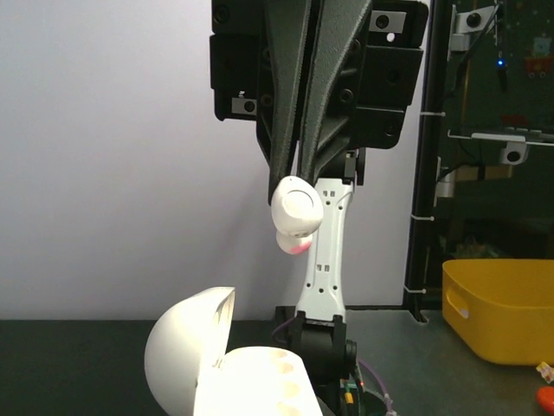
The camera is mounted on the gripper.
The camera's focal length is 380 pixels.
- I'd like to know which is nearer the camera: the spot at pixel 50,366 or the spot at pixel 504,180.
- The spot at pixel 50,366.
- The spot at pixel 355,331 farther than the spot at pixel 432,372 by?
- 11.7 cm.
- Is the spot at pixel 163,247 less than 50 cm away from where the picture was taken? Reply YES or NO.
- NO.
